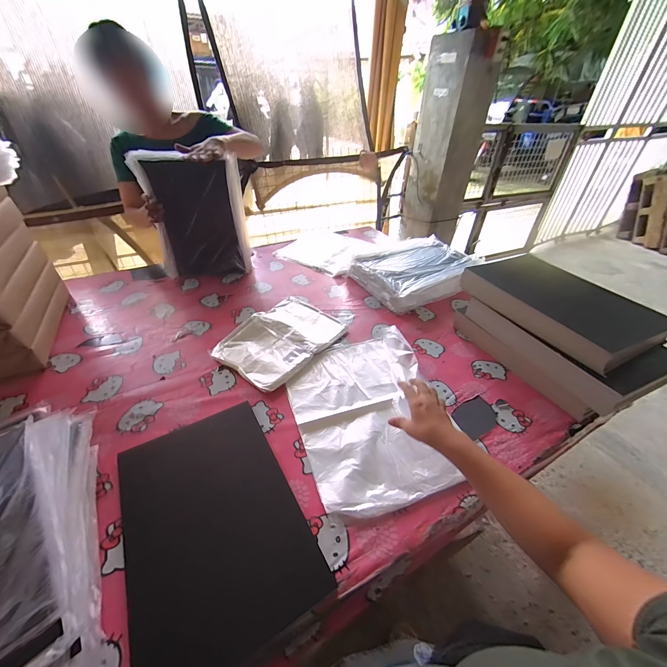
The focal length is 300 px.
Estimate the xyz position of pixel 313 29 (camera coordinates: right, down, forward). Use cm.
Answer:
(-11.5, -175.7, 173.7)

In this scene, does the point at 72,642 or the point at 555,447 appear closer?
the point at 72,642

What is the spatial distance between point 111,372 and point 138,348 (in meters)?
0.09

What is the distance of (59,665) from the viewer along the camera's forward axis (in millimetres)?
332

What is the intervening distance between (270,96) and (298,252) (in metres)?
1.14

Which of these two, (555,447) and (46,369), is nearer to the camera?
(555,447)

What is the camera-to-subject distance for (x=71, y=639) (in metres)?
0.34

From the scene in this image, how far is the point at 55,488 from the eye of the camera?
46.2cm

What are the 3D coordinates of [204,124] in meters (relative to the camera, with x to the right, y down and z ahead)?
(-0.531, -0.858, 1.233)

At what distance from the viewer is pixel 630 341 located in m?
0.75

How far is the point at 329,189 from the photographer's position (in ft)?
6.88

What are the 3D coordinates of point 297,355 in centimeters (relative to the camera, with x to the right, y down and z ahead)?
(-9.4, 5.6, 77.5)

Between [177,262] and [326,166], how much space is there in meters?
1.39

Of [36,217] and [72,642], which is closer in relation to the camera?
[72,642]

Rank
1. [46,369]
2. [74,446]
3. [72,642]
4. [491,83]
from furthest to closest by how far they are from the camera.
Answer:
[491,83] > [46,369] > [74,446] > [72,642]

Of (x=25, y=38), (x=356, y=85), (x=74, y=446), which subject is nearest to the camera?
(x=74, y=446)

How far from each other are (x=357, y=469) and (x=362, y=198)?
205.8cm

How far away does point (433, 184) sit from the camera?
208.4 centimetres

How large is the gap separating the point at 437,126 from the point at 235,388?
6.947 ft

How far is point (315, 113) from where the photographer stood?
1872mm

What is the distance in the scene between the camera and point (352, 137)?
6.583 ft

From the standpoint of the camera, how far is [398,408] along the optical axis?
2.140ft

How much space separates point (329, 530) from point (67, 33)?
205.3 cm
